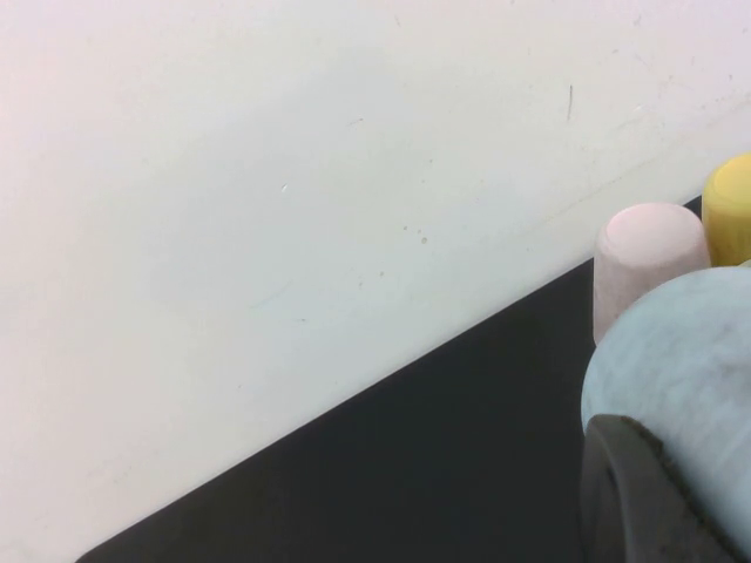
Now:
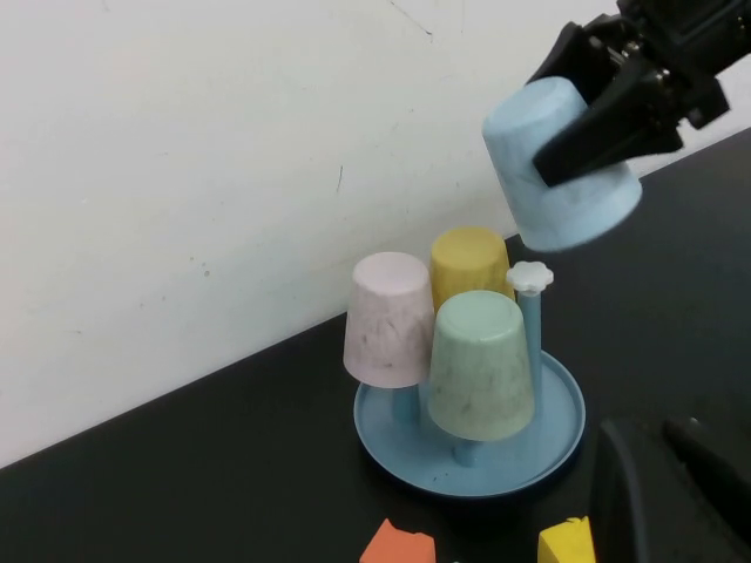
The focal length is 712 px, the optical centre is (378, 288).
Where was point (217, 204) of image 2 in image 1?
[426, 162]
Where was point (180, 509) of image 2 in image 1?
[422, 511]
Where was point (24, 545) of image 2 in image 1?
[275, 546]
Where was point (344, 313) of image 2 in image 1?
[590, 264]
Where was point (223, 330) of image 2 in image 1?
[450, 297]
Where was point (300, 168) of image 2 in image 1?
[520, 100]
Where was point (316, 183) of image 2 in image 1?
[541, 114]
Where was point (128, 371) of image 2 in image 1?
[357, 351]
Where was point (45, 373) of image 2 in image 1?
[277, 364]
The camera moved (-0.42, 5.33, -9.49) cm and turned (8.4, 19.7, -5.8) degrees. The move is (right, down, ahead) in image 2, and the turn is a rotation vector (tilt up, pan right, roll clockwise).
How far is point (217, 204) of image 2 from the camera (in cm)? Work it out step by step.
In image 1: (426, 162)
Lens distortion: small
Without the rotation = (426, 162) rotated by (-8.4, -19.7, 5.8) degrees = (185, 259)
Disparity in y = 259 − 204 = 55 px
Pixels from centre = 259 − 288 = -29 px
Depth = (focal length × move down − pixels from centre × move ahead) ÷ disparity = (712 × 5.33 − (-29) × (-9.49)) ÷ 55 = (3794.96 − 275.21) ÷ 55 = 3519.75 ÷ 55 = 64.0 cm
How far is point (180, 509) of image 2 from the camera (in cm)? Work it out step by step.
In image 1: (422, 511)
Lens distortion: small
Without the rotation = (422, 511) rotated by (-8.4, -19.7, 5.8) degrees = (135, 637)
Disparity in y = 637 − 509 = 128 px
Pixels from centre = 637 − 288 = 349 px
Depth = (focal length × move down − pixels from centre × move ahead) ÷ disparity = (712 × 5.33 − 349 × (-9.49)) ÷ 128 = (3794.96 − (-3312.01)) ÷ 128 = 7106.97 ÷ 128 = 55.5 cm
